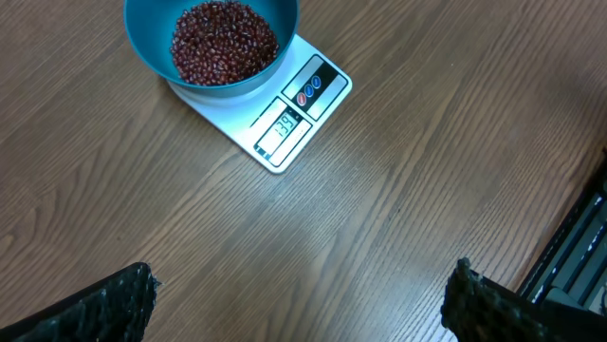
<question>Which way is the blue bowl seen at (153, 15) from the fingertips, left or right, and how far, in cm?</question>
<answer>Left by 15.8 cm.</answer>
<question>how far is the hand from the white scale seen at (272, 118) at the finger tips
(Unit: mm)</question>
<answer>Approx. 287 mm.</answer>
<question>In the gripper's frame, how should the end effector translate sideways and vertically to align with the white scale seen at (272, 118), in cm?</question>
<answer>Left by 3.8 cm and down by 3.1 cm.</answer>
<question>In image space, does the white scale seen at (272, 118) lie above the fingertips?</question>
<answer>Yes.</answer>
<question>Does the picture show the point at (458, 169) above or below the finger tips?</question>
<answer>Above.</answer>
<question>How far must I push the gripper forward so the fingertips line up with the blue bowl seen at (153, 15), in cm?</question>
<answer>Approx. 28.6 cm.</answer>
